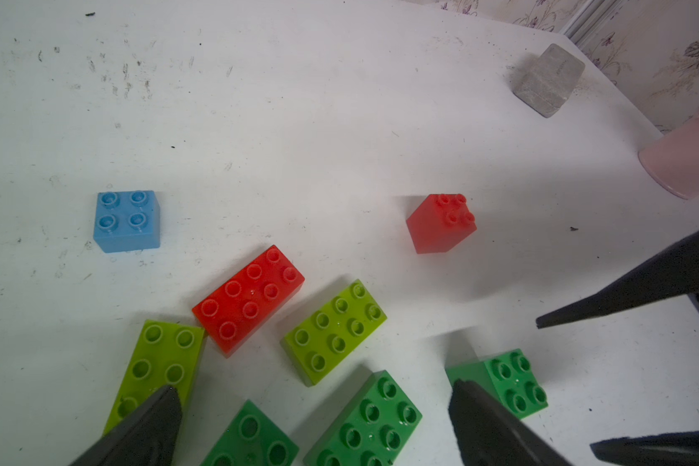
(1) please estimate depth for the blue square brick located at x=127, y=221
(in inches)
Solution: Looks like 6.8in.
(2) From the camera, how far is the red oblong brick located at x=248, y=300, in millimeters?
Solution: Roughly 171mm.
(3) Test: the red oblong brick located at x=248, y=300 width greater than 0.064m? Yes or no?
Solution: No
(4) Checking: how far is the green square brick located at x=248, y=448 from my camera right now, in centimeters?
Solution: That's 12.4cm.
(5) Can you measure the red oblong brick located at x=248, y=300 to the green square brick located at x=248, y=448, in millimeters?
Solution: Straight line: 71mm.
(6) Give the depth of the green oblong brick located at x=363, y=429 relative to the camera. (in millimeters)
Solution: Around 155mm.
